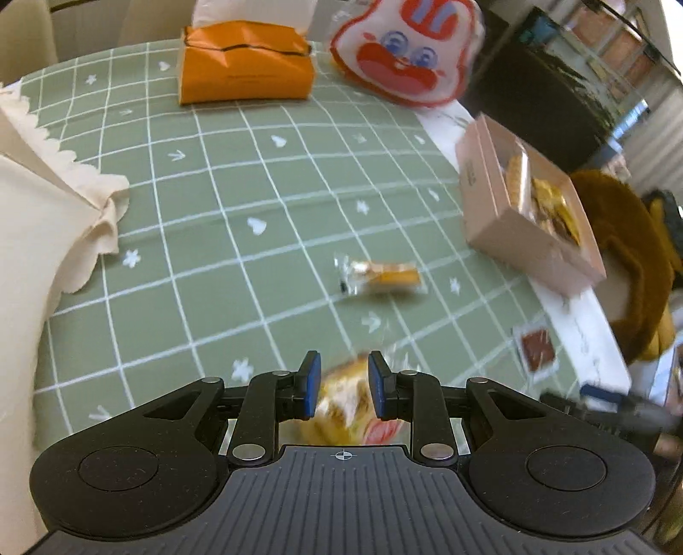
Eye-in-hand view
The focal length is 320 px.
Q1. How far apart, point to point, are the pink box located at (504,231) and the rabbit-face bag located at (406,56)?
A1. Just about 27.3 cm.

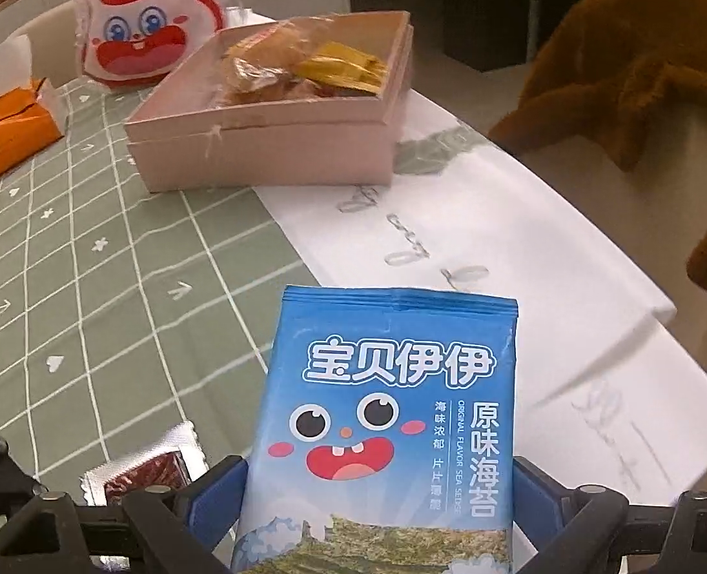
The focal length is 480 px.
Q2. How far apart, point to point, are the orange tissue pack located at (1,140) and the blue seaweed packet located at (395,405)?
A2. Just about 58.0 cm.

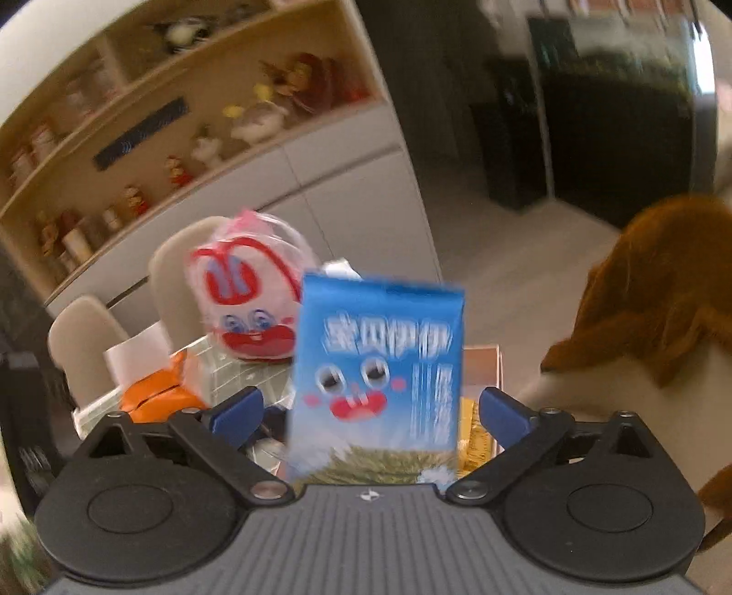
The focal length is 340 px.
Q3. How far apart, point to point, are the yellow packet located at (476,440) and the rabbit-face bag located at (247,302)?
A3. Just about 32.6 cm.

